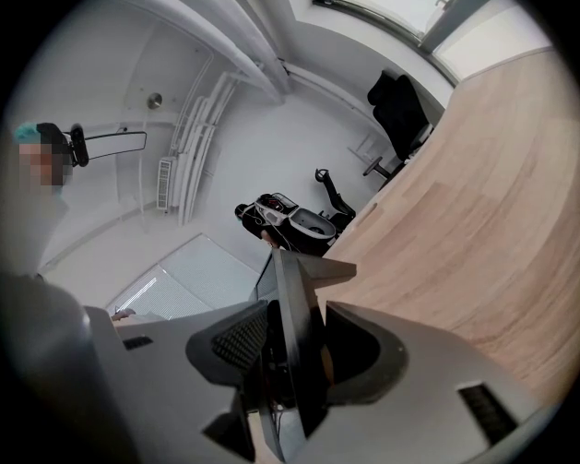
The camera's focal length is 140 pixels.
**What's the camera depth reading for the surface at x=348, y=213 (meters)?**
1.57m.

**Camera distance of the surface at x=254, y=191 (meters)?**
2.16m.

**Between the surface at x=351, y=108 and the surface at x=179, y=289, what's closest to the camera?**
The surface at x=351, y=108.

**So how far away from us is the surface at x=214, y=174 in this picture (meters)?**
2.22m.

